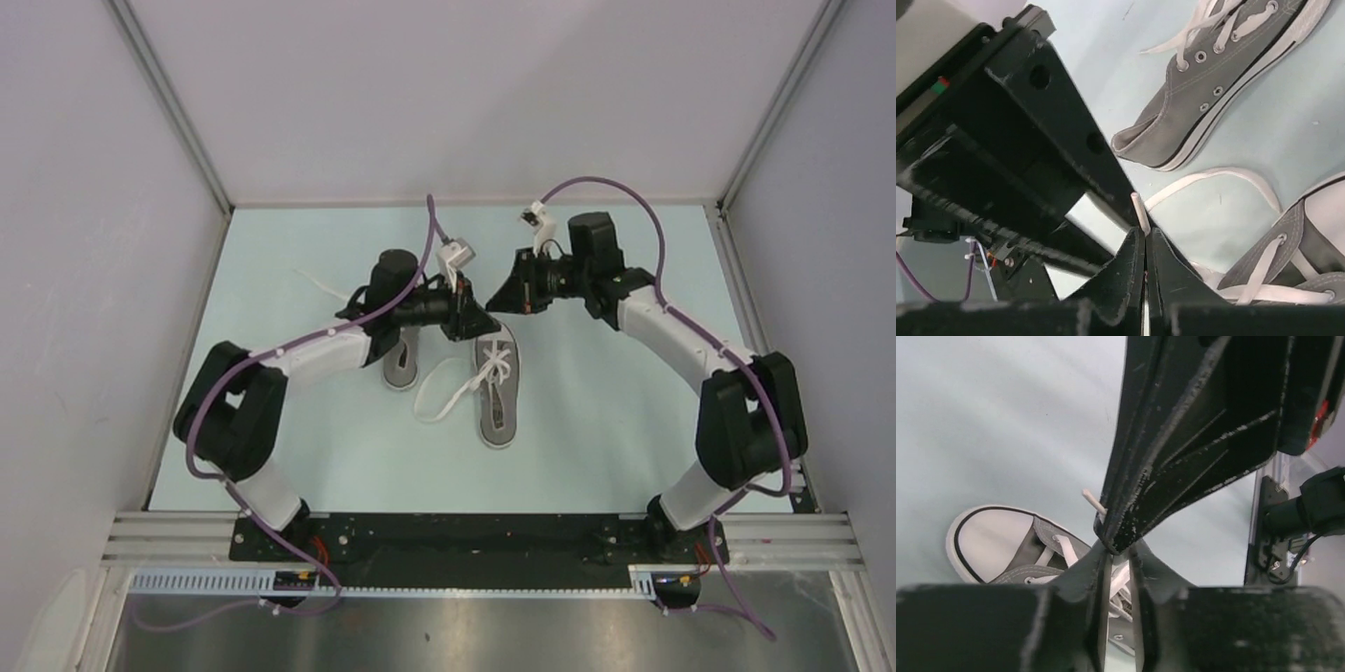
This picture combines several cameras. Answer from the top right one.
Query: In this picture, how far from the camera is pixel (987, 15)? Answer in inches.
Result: 27 in
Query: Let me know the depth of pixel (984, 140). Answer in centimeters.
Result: 13 cm
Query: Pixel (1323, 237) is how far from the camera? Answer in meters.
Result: 0.23 m
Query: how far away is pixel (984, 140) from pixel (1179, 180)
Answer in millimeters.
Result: 271 mm
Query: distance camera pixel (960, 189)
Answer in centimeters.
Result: 13 cm
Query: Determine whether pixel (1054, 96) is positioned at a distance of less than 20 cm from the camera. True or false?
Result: True
